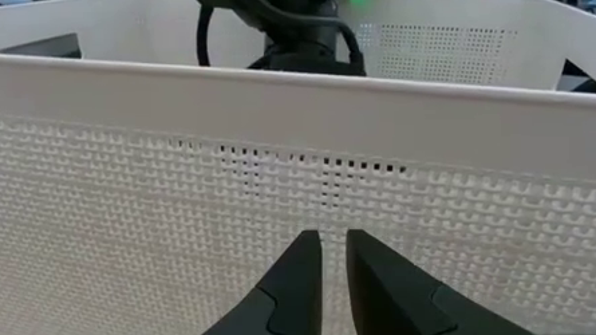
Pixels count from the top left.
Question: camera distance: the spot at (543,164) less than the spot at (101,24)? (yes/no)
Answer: Yes.

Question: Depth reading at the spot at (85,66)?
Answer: That's 13.8 cm.

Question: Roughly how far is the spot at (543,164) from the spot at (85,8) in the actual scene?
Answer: About 36.4 cm, straight-line.

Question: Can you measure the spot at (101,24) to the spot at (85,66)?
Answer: It's about 27.0 cm.

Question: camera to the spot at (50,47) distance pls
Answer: Around 32.3 cm.

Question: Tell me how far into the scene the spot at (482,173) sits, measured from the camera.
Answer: Roughly 12.2 cm from the viewpoint.

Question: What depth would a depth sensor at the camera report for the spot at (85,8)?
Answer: The spot at (85,8) sits about 35.5 cm away.

